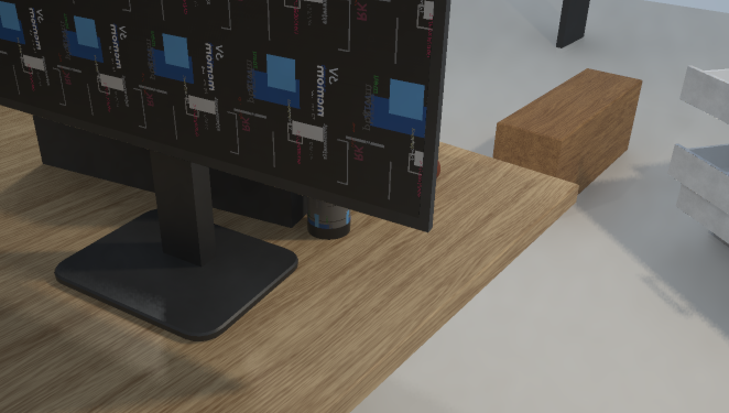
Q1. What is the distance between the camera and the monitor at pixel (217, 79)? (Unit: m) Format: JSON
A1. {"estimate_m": 0.604}

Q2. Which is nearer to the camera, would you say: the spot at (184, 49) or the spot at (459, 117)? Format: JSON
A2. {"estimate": "spot at (184, 49)"}

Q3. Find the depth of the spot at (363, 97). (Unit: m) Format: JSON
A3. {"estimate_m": 0.537}

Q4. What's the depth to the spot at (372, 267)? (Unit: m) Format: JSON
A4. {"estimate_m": 0.767}

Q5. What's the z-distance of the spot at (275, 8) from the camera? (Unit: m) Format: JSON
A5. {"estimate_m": 0.542}

